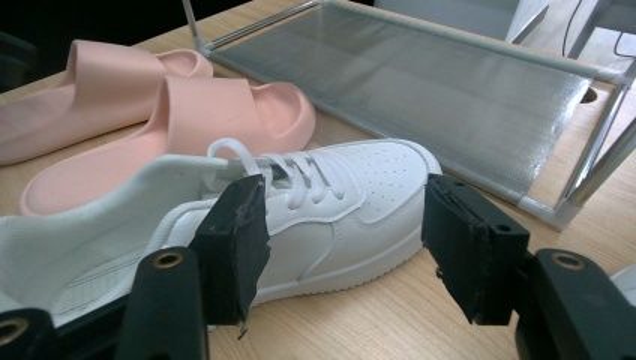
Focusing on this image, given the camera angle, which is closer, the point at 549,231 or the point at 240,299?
the point at 240,299

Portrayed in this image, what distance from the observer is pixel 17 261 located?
173 millimetres

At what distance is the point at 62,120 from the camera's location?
33.6 centimetres

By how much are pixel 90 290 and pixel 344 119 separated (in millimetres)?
262

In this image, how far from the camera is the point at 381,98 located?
0.375 m

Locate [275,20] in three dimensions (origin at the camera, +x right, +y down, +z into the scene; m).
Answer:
(-0.070, -0.266, 0.543)

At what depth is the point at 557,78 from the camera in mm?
386

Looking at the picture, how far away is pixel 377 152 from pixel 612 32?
7.697 ft

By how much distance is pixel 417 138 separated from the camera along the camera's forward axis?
1.059 ft

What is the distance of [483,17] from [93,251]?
1.851 metres

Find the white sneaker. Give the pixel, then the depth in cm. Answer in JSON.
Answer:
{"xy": [300, 218], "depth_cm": 17.9}

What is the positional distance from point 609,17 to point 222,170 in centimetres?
178.8

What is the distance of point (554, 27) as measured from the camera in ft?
6.302

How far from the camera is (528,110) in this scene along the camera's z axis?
1.141 ft

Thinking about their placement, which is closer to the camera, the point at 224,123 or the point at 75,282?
the point at 75,282

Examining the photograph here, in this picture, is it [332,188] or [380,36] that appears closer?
[332,188]

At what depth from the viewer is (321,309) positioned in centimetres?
21.5

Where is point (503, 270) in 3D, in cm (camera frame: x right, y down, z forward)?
(4.1, 2.0, 7.2)
